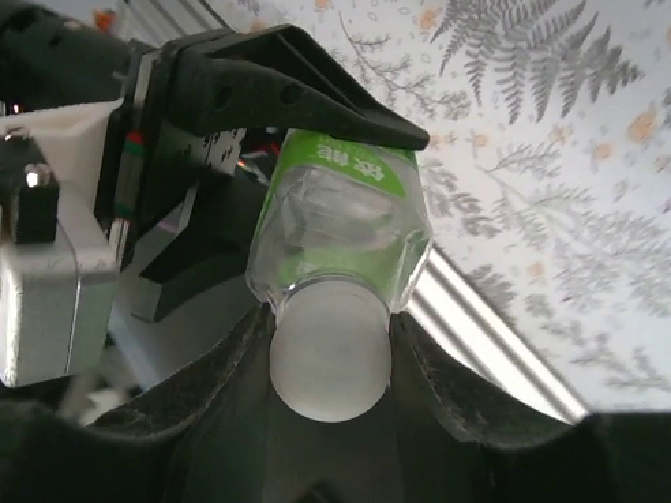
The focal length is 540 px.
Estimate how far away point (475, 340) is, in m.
0.44
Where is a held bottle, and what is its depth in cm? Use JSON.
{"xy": [338, 217], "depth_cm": 17.2}
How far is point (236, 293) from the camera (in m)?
0.63
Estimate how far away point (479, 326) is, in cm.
43.8
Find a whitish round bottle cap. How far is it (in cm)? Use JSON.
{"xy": [329, 363], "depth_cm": 13.4}
